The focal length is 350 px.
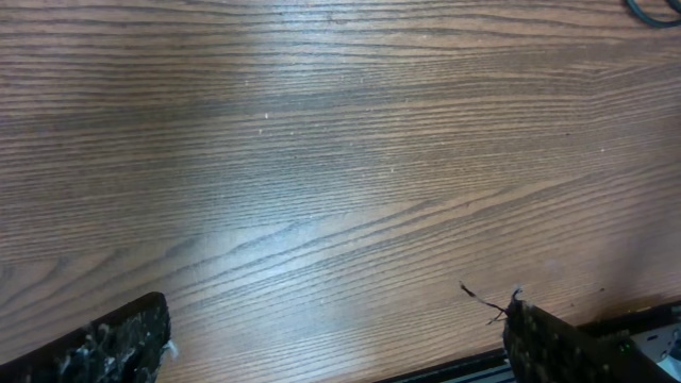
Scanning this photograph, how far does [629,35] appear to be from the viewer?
0.838 feet

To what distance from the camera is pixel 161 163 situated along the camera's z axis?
0.699ft

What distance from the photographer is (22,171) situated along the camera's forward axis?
0.644 feet

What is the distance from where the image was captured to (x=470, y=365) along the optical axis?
0.379 m

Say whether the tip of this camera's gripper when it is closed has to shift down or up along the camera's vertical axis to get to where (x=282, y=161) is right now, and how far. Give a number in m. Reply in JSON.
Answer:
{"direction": "up", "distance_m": 0.054}

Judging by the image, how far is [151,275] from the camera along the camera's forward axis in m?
0.243

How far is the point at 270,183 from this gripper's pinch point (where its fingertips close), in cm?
15.4

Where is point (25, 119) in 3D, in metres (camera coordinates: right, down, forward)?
(-0.172, -0.039, 0.186)

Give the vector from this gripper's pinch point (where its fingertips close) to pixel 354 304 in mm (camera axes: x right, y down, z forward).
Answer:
(12, 65, 208)

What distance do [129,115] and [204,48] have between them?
0.192 ft

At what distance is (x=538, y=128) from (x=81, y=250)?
0.341 m

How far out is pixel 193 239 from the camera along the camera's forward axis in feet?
0.788

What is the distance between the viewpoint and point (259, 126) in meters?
0.218

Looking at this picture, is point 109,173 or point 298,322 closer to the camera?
point 109,173

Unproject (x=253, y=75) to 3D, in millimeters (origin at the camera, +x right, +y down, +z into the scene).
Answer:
(-52, -69, 205)

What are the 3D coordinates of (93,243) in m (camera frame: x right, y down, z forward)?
(-0.162, 0.033, 0.224)

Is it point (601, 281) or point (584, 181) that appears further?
point (601, 281)

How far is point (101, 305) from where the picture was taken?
24.4 centimetres

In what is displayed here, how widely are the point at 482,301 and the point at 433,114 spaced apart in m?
0.207

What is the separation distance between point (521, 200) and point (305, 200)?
0.189m

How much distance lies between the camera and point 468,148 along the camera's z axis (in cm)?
26.3

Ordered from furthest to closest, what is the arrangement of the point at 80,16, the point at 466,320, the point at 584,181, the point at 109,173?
the point at 466,320 → the point at 584,181 → the point at 109,173 → the point at 80,16

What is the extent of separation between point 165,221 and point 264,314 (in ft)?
0.364

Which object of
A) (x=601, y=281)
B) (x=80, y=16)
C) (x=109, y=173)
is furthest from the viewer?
(x=601, y=281)

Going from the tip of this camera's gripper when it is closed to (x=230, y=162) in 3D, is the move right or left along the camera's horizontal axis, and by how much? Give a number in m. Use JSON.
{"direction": "left", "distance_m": 0.071}

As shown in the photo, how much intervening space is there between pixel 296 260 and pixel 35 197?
168mm

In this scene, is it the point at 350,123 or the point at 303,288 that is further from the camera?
the point at 303,288
